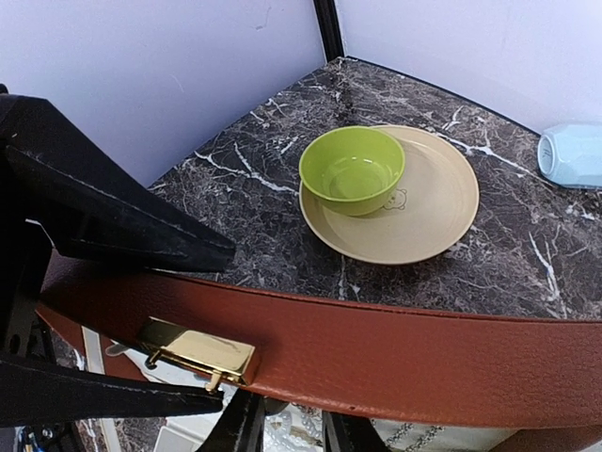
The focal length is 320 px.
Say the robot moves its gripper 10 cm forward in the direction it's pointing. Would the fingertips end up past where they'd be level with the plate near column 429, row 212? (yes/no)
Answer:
no
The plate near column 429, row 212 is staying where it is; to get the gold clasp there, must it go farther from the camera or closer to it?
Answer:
farther
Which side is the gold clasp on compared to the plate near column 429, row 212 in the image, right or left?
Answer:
left
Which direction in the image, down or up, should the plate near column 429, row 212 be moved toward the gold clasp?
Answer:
down
